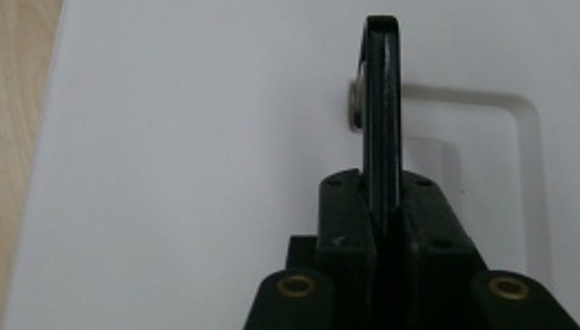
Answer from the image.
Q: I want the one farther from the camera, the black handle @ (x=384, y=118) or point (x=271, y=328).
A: The black handle @ (x=384, y=118)
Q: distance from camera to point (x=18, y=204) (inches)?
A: ~9 inches
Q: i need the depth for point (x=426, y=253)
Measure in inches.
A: ~3 inches
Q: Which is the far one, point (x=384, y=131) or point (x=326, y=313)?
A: Point (x=384, y=131)
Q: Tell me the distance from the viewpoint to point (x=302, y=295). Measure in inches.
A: ~3 inches
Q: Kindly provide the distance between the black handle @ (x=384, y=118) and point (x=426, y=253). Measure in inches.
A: ~1 inch
